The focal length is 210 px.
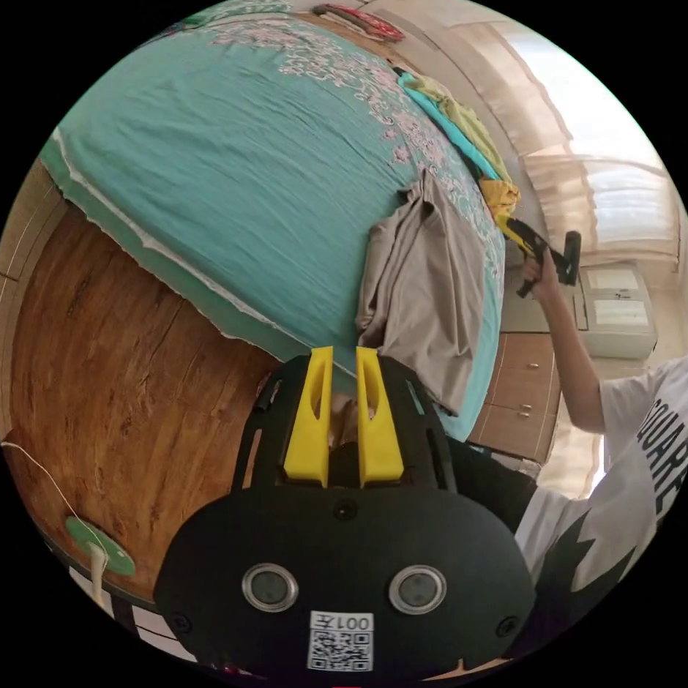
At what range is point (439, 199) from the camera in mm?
353

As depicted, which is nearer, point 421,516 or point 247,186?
point 421,516

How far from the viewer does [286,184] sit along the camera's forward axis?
20.9cm

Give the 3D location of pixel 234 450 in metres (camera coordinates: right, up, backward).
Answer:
(-0.448, -0.427, -0.703)

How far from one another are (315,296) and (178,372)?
67.1 centimetres

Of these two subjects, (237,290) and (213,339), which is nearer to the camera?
(237,290)

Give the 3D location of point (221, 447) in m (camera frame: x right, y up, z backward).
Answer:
(-0.488, -0.403, -0.670)

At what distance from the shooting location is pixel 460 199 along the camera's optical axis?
480mm

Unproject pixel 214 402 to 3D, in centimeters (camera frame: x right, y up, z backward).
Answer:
(-48.7, -21.5, -66.4)

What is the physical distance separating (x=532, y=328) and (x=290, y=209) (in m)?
2.470

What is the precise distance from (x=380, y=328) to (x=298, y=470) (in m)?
0.204

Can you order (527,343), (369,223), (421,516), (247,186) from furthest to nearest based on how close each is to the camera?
(527,343)
(369,223)
(247,186)
(421,516)

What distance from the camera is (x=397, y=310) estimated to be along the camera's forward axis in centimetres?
25.9

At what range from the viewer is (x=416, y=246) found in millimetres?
300

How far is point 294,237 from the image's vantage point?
21.5 cm

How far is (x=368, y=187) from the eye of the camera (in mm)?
281

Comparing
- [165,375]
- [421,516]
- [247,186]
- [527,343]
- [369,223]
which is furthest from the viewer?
[527,343]

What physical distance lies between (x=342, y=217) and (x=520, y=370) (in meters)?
2.194

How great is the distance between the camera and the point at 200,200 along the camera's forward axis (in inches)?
6.21

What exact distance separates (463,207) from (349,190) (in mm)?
461

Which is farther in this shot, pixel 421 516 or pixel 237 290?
pixel 237 290

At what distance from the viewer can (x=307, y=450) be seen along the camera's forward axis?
0.218 ft

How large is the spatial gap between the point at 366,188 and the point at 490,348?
0.560m
